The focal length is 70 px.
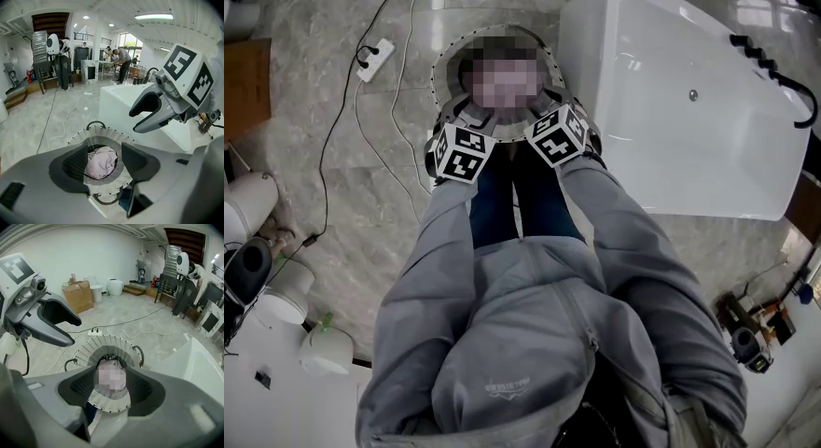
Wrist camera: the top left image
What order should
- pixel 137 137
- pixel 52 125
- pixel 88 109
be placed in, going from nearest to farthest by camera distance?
pixel 137 137, pixel 52 125, pixel 88 109

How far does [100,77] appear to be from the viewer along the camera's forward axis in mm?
2902

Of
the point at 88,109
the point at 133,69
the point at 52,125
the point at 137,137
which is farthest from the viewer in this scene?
the point at 133,69

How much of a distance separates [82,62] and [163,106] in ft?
8.544

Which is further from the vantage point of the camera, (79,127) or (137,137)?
(79,127)

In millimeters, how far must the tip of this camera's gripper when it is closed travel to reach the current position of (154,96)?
143

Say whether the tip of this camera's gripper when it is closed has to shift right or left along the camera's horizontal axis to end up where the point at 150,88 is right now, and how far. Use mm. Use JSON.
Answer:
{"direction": "right", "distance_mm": 102}

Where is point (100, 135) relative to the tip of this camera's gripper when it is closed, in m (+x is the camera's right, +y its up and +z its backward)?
(-0.084, -0.133, -0.391)

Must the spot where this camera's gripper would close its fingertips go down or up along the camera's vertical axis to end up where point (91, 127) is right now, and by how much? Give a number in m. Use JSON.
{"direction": "down", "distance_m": 0.051}

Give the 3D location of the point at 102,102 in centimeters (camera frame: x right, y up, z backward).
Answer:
(-8.5, 8.2, -59.5)

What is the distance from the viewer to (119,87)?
62.7 centimetres

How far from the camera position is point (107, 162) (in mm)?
481

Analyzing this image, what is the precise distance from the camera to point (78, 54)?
72.03 inches

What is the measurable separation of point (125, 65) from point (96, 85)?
1.370 meters

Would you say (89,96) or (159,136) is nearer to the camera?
(159,136)

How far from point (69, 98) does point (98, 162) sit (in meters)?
1.413

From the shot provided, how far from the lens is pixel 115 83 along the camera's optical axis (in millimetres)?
2689

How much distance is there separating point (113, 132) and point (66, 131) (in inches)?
27.45

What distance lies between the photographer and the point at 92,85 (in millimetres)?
2132

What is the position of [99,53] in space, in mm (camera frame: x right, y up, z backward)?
(-458, 2276, -2060)

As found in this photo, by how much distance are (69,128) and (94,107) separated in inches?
23.22

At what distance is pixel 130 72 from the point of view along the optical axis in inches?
162.23

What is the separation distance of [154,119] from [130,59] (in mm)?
2891

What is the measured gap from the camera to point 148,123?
0.386ft

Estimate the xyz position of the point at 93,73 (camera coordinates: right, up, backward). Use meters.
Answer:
(-0.634, 1.354, -2.074)

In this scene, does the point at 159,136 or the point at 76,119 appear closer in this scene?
the point at 159,136

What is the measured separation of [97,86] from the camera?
6.848 ft
